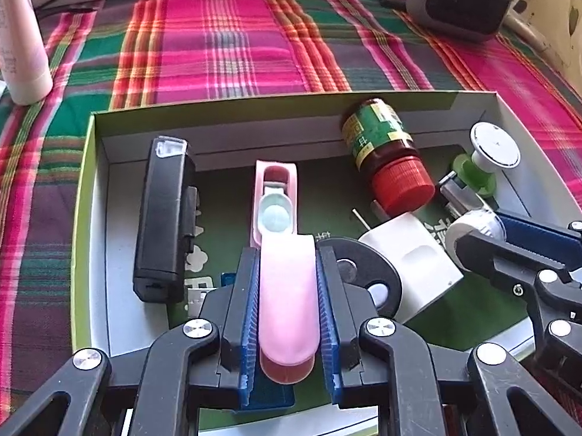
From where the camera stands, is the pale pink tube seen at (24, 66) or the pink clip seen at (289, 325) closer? It's the pink clip.
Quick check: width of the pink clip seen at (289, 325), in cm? About 1.7 cm.
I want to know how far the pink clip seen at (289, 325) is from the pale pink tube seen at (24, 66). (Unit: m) Roughly 0.207 m in a straight line.
